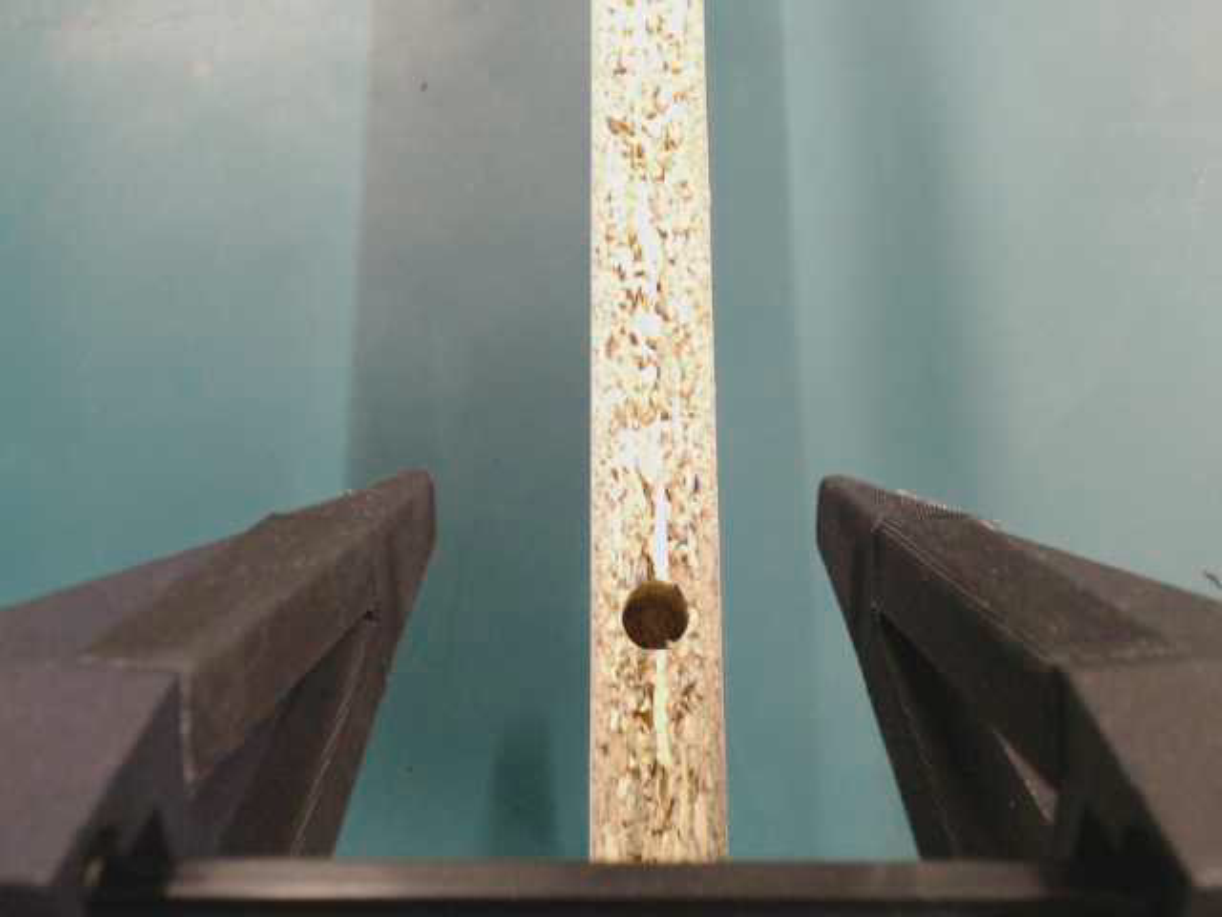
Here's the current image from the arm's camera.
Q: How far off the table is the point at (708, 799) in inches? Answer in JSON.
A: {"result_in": 2.0}
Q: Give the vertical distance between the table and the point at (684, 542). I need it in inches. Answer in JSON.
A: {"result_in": 2.0}
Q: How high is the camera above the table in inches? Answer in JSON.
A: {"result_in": 7.4}
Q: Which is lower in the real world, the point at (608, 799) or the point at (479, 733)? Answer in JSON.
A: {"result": "point at (479, 733)"}
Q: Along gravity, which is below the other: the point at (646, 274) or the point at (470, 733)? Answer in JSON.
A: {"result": "point at (470, 733)"}
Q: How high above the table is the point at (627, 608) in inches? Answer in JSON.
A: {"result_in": 1.9}
